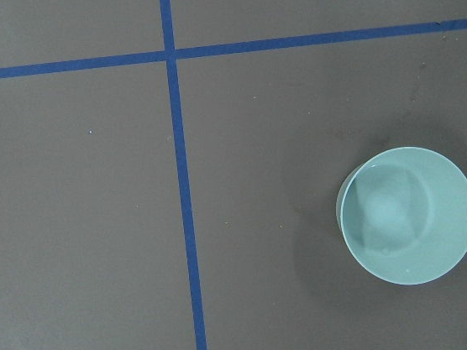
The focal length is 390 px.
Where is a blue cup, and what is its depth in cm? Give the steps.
Pixel: (402, 202)
Opposite edges: (401, 148), (401, 284)
Apparent size = 284 - 148 = 136 px
Actual size: about 12.2 cm
Distance = focal length * actual size / apparent size = 390 * 12.2 / 136 = 35.0 cm
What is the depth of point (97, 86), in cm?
38.8
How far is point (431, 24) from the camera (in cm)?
38.8
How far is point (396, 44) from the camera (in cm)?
38.8
